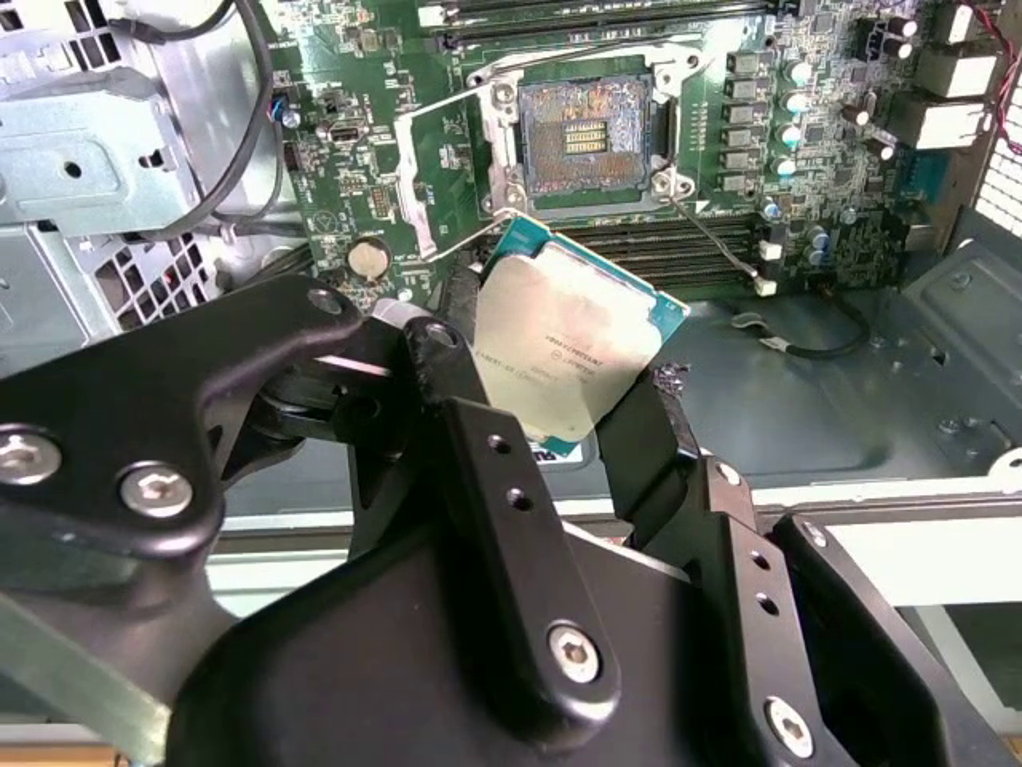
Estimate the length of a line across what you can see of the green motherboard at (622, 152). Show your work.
True span ~ 30.0 cm
Opposite edges: (286, 152), (946, 152)
Span in the image = 946 - 286 = 660 px
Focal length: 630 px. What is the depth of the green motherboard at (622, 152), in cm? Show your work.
Depth = focal length * true span / span in the image = 630 * 30.0 / 660 = 28.6 cm
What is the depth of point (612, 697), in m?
0.061
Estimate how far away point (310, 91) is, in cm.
28.4
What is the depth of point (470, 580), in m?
0.071
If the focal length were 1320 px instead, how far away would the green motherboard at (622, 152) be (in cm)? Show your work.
Depth = focal length * true span / span in the image = 1320 * 30.0 / 660 = 60.0 cm
